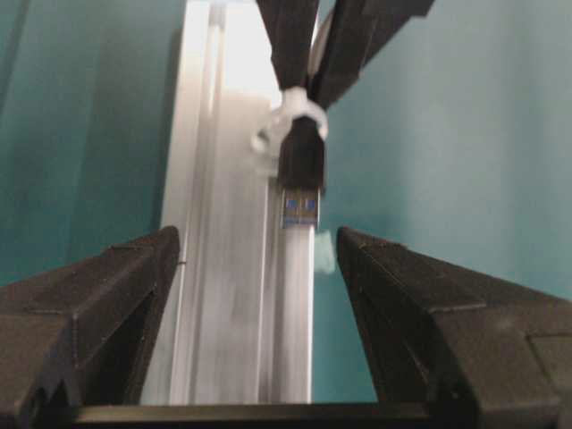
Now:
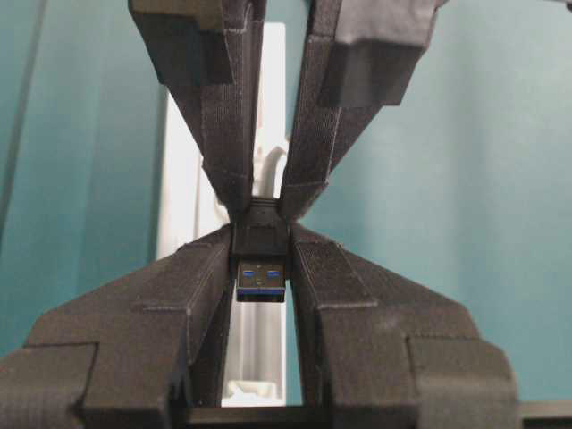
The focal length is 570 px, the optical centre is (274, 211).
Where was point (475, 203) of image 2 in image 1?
[534, 187]
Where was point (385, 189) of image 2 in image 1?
[428, 169]
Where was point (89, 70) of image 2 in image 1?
[82, 19]
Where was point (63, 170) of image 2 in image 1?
[46, 134]
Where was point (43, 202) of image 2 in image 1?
[21, 171]
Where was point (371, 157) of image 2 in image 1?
[411, 131]
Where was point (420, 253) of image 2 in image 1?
[469, 244]
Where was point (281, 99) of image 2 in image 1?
hidden
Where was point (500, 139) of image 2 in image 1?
[561, 115]
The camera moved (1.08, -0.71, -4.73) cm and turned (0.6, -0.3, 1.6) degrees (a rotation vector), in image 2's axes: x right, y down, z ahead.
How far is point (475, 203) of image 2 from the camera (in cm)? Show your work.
In image 1: (534, 187)
Lens distortion: small
Without the rotation = (534, 187) rotated by (-0.6, 0.3, -1.6) degrees = (537, 186)
Disparity in x = 537 − 475 = 62 px
Pixels from centre = 537 − 274 = 263 px
Depth = (focal length × move right − pixels from centre × move ahead) / disparity = (570 × 1.08 − 263 × (-4.73)) / 62 = (615.6 − (-1243.99)) / 62 = 1859.59 / 62 = 30.0 cm
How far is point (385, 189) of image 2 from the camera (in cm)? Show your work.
In image 1: (428, 169)
Lens distortion: small
Without the rotation = (428, 169) rotated by (-0.6, 0.3, -1.6) degrees = (430, 171)
Disparity in x = 430 − 385 = 45 px
Pixels from centre = 430 − 274 = 156 px
Depth = (focal length × move right − pixels from centre × move ahead) / disparity = (570 × 1.08 − 156 × (-4.73)) / 45 = (615.6 − (-737.88)) / 45 = 1353.48 / 45 = 30.1 cm
